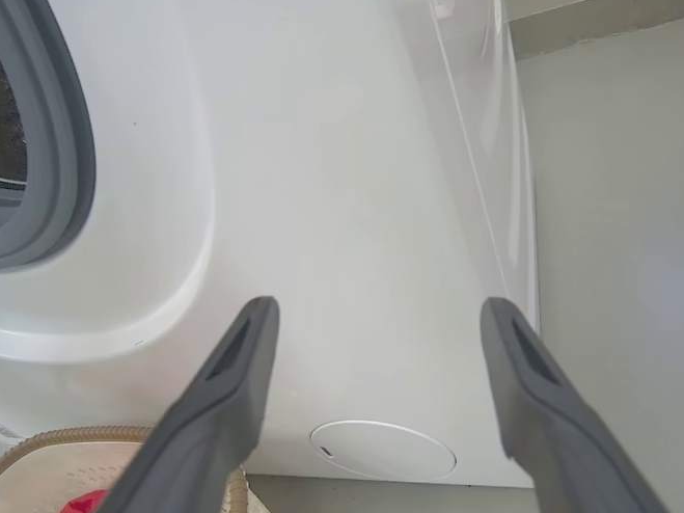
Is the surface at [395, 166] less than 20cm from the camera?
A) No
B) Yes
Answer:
B
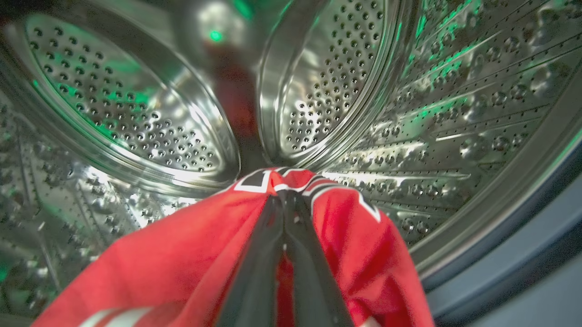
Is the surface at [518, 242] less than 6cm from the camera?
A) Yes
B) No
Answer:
B
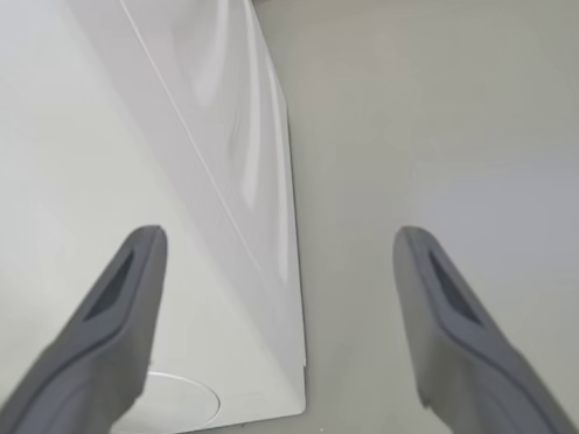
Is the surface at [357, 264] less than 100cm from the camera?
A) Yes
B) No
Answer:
A
